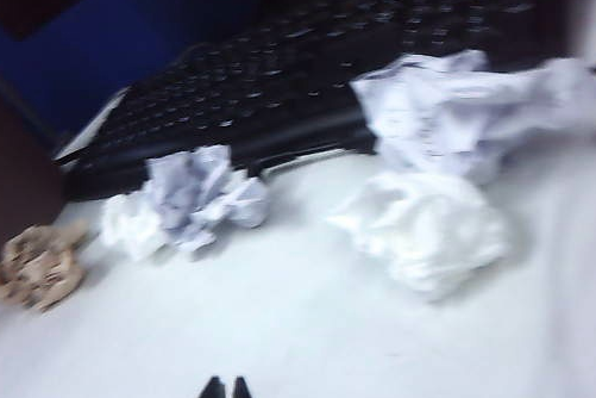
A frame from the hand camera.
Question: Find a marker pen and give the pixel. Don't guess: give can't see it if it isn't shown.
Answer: can't see it

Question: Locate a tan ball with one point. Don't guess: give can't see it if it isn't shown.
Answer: <32, 265>

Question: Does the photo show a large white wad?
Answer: Yes

